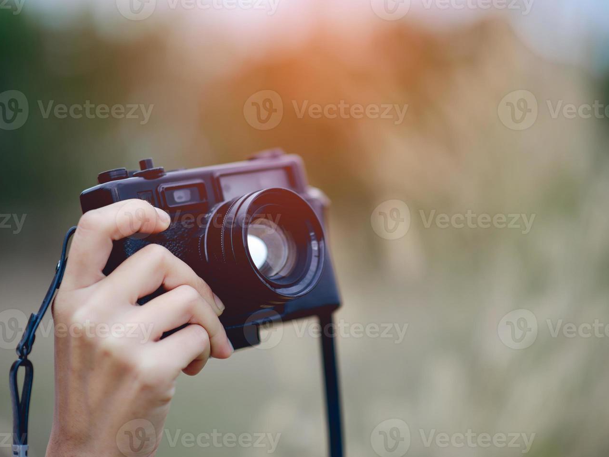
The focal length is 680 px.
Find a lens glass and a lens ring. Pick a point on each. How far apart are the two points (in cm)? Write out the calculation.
Lens glass: at (271, 248), depth: about 34.4 cm
Lens ring: at (278, 248), depth: about 34.4 cm
Difference in the image plane: about 0.4 cm
Depth difference = 34.4 - 34.4 = 0.0 cm
Total distance = sqrt(difference in the image plane^2 + depth difference^2) = sqrt(0.4^2 + 0.0^2) = 0.4 cm
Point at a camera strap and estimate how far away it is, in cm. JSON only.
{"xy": [27, 366], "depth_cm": 29.4}
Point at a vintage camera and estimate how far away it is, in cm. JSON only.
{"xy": [236, 235], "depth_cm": 30.4}
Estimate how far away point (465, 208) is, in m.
0.471
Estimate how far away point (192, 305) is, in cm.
28.6
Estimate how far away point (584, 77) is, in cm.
46.4
